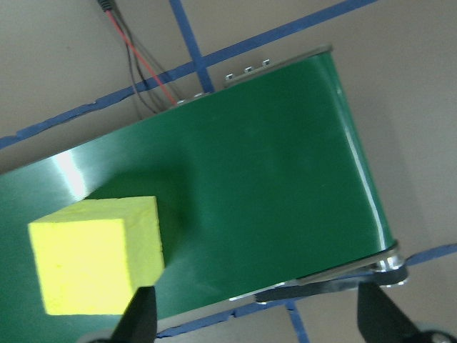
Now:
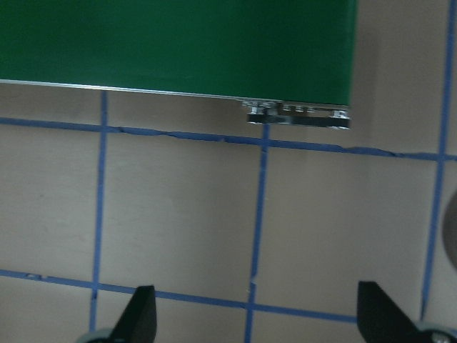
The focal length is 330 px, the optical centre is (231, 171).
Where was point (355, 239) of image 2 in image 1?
out of view
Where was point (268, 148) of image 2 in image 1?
[295, 304]
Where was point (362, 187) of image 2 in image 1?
[446, 304]
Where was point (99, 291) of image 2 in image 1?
out of view
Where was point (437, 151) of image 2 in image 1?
out of view
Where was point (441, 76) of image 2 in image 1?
out of view
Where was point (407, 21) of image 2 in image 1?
[412, 55]
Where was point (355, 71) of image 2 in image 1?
[369, 156]
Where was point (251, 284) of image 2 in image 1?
out of view
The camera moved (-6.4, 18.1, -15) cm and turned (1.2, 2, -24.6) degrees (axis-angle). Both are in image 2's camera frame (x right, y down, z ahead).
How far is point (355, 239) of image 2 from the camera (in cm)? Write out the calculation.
Match in image 1: out of view, so can't triangulate
Depth ≈ 47.0 cm
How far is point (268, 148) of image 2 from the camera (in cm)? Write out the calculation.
Match in image 1: (295, 304)
Lens distortion: small
Corrected for the turn = (295, 304) rotated by (-1.2, -2, 24.6) degrees = (221, 324)
Disparity in y = 324 - 148 = 176 px
Pixels from centre = 324 - 171 = 153 px
Depth = (focal length × move down - pixels from centre × move ahead) / disparity = (330 × 18.1 - 153 × (-15)) / 176 = (5973 - (-2295)) / 176 = 8268 / 176 = 47.0 cm
